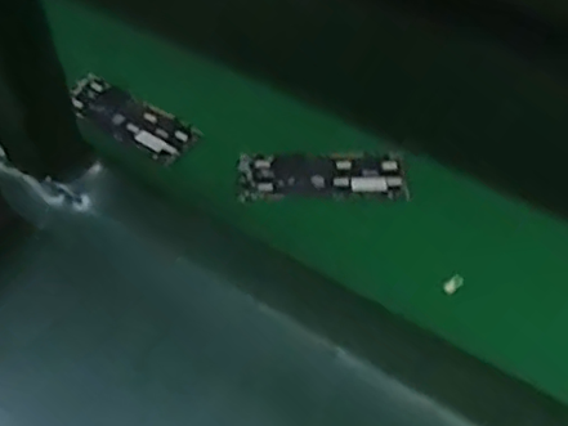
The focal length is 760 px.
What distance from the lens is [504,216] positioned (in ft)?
1.741

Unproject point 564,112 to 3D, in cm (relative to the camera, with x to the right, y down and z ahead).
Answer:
(47.3, -16.9, 127.6)

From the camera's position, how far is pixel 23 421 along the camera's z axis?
0.442 m

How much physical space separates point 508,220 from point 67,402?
1.030ft

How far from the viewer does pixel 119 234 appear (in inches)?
20.61

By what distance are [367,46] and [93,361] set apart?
90.6 centimetres

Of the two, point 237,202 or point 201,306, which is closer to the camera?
point 201,306

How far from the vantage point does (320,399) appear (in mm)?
443

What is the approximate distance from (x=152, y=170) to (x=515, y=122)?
904mm

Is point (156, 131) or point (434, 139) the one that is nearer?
point (156, 131)

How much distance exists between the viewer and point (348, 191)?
54.7cm

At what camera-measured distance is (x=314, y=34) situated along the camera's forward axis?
1199 millimetres

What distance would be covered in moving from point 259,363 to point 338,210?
13.2cm

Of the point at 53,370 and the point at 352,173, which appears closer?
the point at 53,370

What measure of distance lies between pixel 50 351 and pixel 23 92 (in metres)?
0.366

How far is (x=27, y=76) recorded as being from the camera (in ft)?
2.435

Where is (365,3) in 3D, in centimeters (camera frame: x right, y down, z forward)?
(13.0, -33.6, 120.7)

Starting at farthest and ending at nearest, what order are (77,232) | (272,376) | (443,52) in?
(443,52)
(77,232)
(272,376)

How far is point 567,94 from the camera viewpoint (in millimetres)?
1264

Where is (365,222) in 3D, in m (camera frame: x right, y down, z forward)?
(0.057, 0.006, 0.530)

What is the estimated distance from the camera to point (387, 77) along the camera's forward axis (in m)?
1.283

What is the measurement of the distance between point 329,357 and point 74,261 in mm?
182

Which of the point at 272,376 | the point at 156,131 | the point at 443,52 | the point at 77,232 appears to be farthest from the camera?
the point at 443,52
